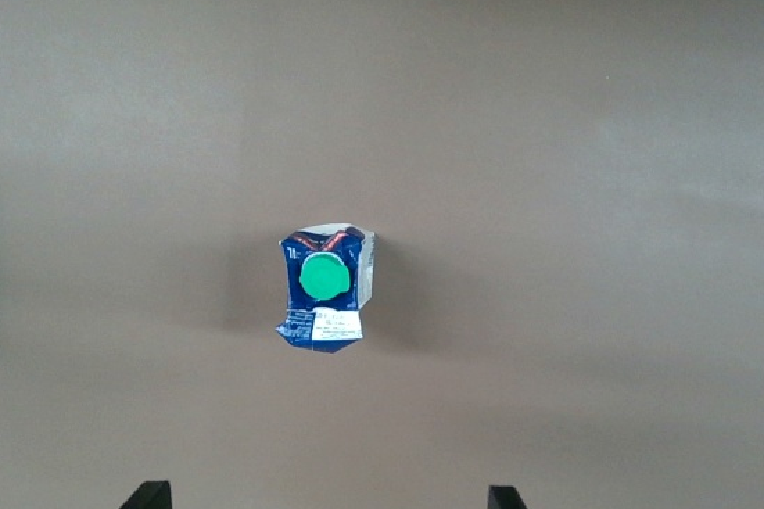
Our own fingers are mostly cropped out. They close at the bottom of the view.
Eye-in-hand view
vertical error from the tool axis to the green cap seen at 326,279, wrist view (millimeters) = up 51
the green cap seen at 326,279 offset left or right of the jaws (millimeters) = left 18
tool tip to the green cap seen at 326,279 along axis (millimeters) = 220
